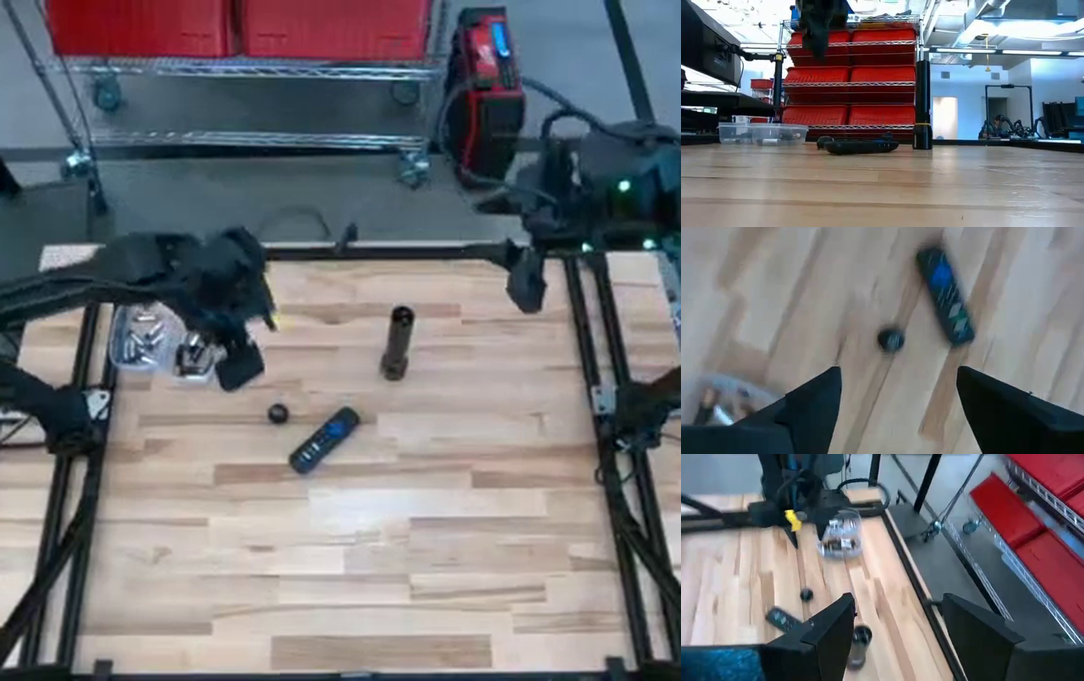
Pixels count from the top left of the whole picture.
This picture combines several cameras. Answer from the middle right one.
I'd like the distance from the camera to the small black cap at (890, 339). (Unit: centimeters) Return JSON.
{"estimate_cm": 29.3}

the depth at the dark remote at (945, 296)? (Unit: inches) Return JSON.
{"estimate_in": 11.9}

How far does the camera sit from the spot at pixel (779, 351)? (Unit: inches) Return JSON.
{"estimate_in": 11.0}

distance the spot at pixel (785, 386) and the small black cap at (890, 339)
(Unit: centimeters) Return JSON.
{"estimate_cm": 13.9}

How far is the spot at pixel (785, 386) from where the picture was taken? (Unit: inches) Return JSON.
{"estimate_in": 11.1}

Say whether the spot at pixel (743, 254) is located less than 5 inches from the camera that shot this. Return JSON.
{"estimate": false}

